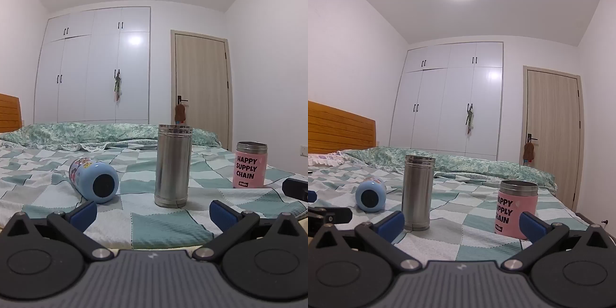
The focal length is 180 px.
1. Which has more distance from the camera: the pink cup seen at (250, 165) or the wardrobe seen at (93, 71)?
wardrobe
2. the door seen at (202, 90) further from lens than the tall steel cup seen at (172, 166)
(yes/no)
yes
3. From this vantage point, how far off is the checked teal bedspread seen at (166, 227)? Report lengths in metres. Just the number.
0.22
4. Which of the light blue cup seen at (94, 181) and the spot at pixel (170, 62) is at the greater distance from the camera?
spot at pixel (170, 62)
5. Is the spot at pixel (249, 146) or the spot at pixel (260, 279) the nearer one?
spot at pixel (260, 279)
